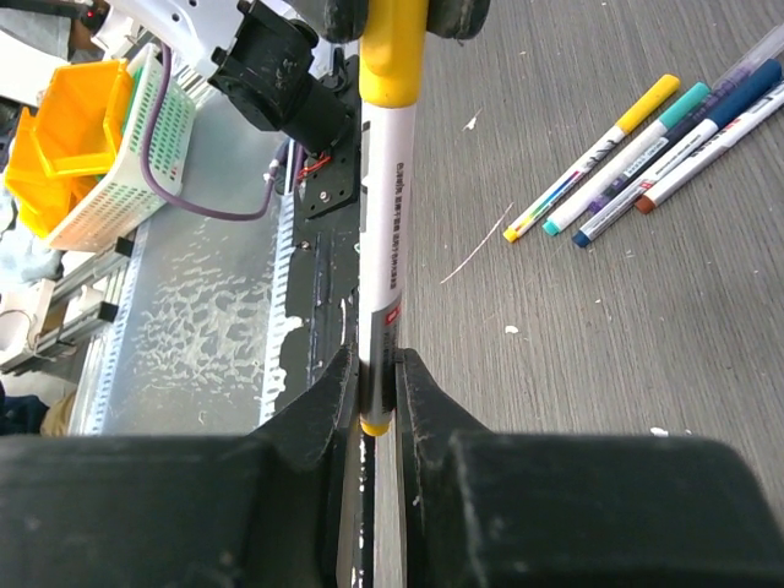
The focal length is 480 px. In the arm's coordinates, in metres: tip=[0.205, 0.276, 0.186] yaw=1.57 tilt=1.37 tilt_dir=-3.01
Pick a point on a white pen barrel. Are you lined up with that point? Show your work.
White pen barrel: pixel (386, 221)
Spot straight below the gripper: (556, 439)
Error right in the image ≈ 0.037 m (as if seen from straight overhead; perspective puts the point's pixel left of the landing spot)
Error up in the image ≈ 0.008 m
Image right, in the arm's axes = (cos(yaw), sin(yaw)) = (cos(1.57), sin(1.57)) = (0.001, 1.000)
Image up, in the arm's axes = (-sin(yaw), cos(yaw)) = (-1.000, 0.001)
Move = error right × image right + error up × image up = 0.037 × (0.001, 1.000) + 0.008 × (-1.000, 0.001) = (-0.008, 0.037) m
Goal = tip + move = (0.205, 0.276) + (-0.008, 0.037) = (0.197, 0.313) m
Distance to move = √((-0.008)² + 0.037²) = 0.038 m
Lined up (within 0.02 m)? 0.038 ≥ 0.02, so no
